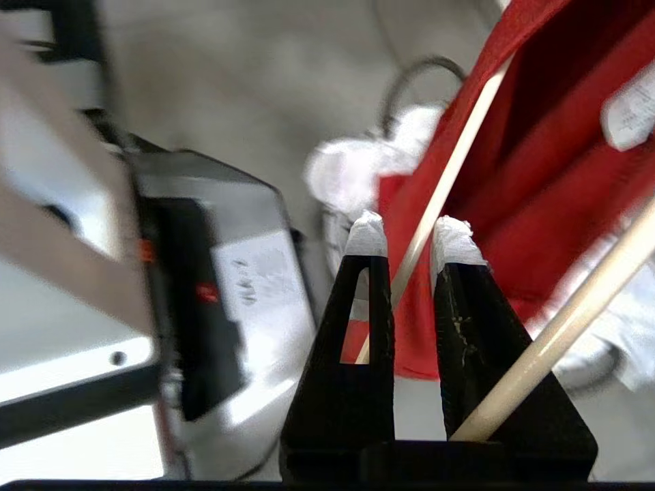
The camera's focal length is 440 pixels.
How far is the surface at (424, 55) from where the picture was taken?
The camera is 0.995 metres from the surface at (424, 55).

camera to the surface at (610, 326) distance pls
0.412 metres.

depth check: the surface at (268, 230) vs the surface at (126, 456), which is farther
Looks like the surface at (268, 230).

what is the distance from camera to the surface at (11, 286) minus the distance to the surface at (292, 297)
About -0.363 metres.

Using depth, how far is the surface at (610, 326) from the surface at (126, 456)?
Roughly 0.438 metres in a straight line.

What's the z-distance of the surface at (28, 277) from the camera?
Its depth is about 0.212 metres.

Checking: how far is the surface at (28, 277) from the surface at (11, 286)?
It comes to 0.011 metres.

